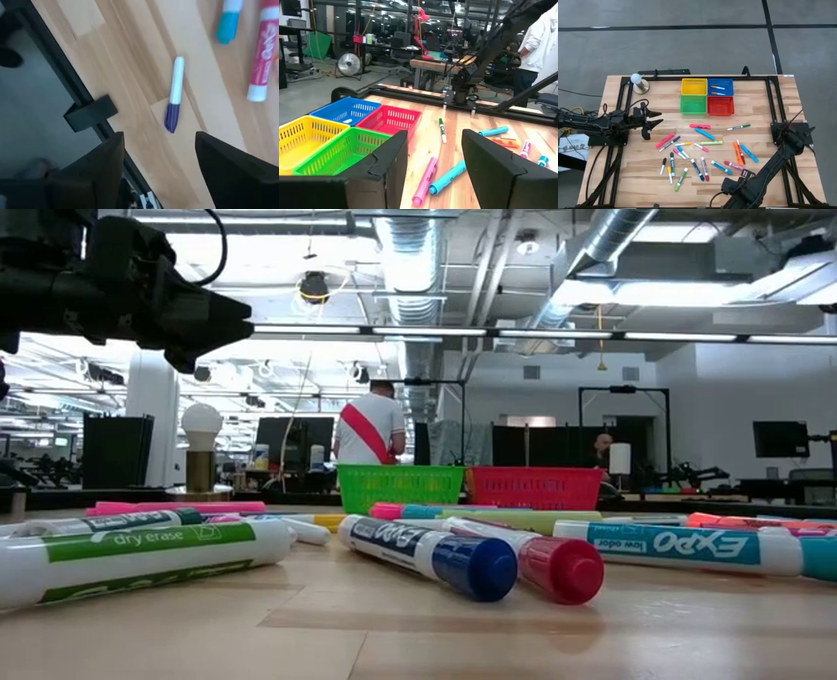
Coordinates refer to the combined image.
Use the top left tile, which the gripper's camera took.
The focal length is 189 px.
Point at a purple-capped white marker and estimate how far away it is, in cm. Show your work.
Pixel: (173, 95)
Edges: (169, 131), (181, 56)
Apparent size = √((181 - 169)² + (131 - 56)²) = 76 px
Real size ≈ 8.6 cm
Depth = focal length · real size / apparent size = 189 · 8.6 / 76 = 21.4 cm
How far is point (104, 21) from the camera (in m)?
0.19
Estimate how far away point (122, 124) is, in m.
0.23
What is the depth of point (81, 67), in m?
0.20
